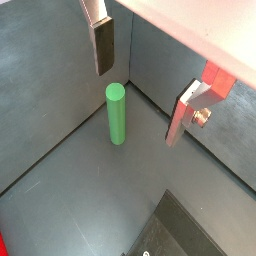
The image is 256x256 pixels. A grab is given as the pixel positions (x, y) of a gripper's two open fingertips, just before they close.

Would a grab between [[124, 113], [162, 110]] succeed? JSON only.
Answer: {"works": false, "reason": "finger_hits_object"}

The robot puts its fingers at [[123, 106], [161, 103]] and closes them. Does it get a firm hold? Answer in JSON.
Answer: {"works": false, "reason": "finger_hits_object"}

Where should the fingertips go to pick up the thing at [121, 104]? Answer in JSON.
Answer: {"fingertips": [[101, 109], [131, 106]]}

